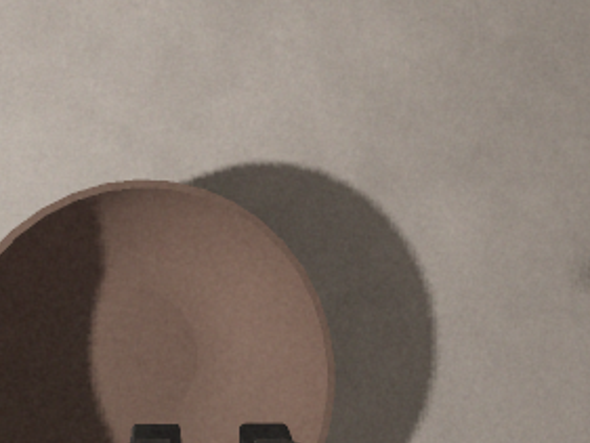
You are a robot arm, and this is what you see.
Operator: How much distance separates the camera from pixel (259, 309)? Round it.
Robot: 29 centimetres
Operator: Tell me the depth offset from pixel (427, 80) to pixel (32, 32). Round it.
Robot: -7 centimetres
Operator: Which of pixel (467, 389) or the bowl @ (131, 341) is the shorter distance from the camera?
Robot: the bowl @ (131, 341)
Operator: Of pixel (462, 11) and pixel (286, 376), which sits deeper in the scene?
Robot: pixel (462, 11)
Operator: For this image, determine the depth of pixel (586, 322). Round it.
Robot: 37 centimetres
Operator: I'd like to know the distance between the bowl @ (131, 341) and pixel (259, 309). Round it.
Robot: 6 centimetres
